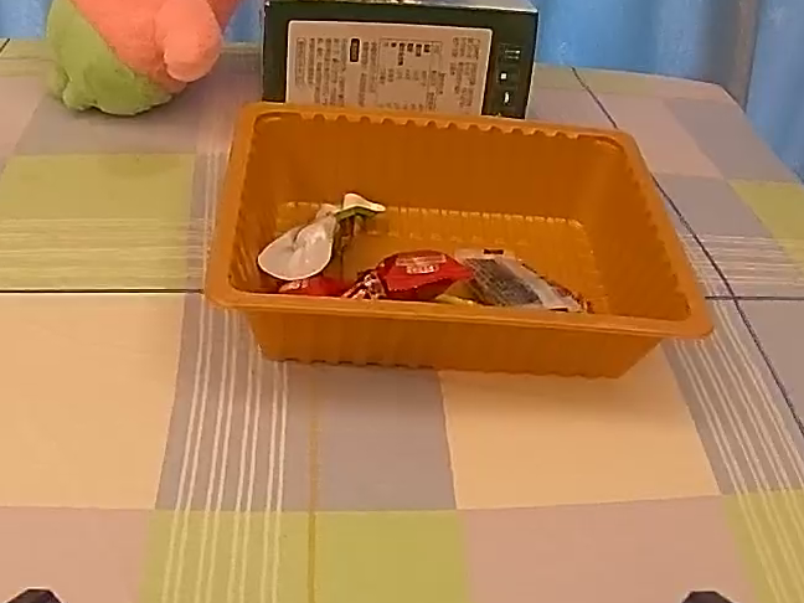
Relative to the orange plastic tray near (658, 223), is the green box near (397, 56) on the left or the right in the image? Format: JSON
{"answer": "left"}

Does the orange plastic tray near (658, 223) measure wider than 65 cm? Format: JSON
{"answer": false}

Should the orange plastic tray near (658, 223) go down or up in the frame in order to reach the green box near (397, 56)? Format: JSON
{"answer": "up"}

